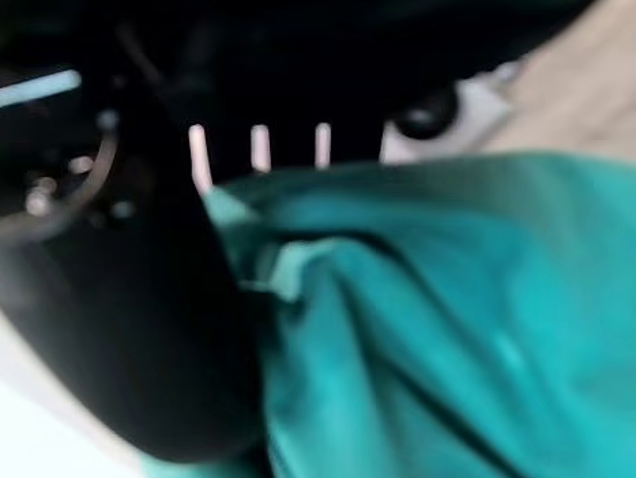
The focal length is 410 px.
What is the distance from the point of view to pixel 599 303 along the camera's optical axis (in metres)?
0.088

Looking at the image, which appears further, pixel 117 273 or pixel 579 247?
pixel 579 247

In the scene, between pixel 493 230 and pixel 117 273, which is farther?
pixel 493 230

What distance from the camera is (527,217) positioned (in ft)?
0.285

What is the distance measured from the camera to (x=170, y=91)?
0.200ft

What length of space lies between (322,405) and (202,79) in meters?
0.056

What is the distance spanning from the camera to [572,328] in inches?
3.36

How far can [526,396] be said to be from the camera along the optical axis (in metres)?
0.082

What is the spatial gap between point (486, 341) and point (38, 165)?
0.080 meters

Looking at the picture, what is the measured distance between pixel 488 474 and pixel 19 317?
0.282 ft

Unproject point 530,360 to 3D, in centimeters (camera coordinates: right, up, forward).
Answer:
(4.0, -2.3, 8.3)

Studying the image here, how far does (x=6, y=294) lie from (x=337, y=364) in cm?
5.2

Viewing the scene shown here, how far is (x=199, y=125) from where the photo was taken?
0.266ft

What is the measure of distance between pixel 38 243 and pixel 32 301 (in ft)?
0.040

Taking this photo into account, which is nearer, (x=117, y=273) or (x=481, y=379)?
(x=117, y=273)

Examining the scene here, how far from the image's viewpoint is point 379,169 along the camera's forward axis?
0.301 feet

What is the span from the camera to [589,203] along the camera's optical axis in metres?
0.093

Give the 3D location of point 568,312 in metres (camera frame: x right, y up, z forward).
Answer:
(0.049, -0.014, 0.086)

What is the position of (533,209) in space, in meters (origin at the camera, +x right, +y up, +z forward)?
(0.044, 0.006, 0.088)

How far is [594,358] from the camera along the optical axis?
0.086 meters

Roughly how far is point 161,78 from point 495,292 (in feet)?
0.232
